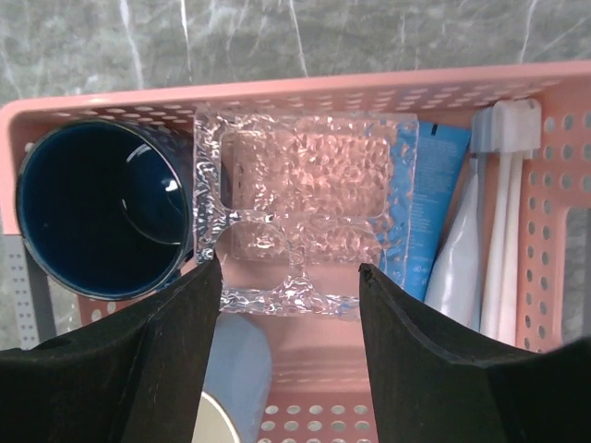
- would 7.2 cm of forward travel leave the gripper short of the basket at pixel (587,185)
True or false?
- False
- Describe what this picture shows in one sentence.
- Two black gripper fingers reach over a pink plastic basket that holds cups, a clear divided tray and some tube-like items, on a grey marbled surface.
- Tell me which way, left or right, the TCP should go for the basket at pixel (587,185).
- Right
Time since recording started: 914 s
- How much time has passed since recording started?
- 914 seconds
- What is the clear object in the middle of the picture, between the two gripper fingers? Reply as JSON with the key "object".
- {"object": "clear plastic tray with compartments"}
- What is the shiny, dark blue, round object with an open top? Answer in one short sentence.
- It is a dark blue cup or mug.
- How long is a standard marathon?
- A standard marathon is about 42.2 kilometres long.
